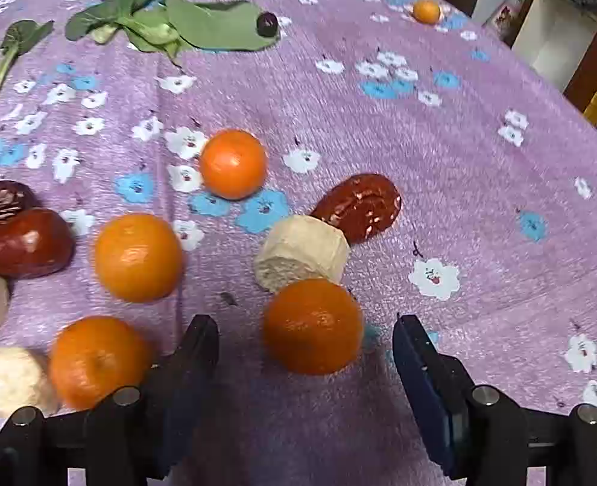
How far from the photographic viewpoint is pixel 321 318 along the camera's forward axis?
0.113 m

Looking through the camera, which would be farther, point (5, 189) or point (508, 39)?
point (508, 39)

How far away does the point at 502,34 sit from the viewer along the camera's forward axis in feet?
3.573

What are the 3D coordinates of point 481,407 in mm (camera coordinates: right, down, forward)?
(41, 37, 70)

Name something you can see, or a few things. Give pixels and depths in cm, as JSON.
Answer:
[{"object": "tangerine", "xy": [313, 326], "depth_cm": 11.3}]

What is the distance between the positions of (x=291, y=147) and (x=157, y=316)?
11.6 cm

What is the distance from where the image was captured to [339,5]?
1.140 feet

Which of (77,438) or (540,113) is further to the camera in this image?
(540,113)

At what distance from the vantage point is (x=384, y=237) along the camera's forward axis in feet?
0.568

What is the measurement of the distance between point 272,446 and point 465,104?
0.268 metres

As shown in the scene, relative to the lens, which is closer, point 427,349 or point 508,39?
point 427,349

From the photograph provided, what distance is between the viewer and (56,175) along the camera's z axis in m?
0.167

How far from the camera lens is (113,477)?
0.176ft

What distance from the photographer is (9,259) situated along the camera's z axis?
0.119m

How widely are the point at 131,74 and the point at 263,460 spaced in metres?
0.244

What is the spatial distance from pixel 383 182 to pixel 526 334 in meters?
0.102

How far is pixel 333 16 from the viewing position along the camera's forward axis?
0.323m

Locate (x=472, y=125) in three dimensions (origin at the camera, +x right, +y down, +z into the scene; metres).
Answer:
(0.128, -0.086, 0.242)
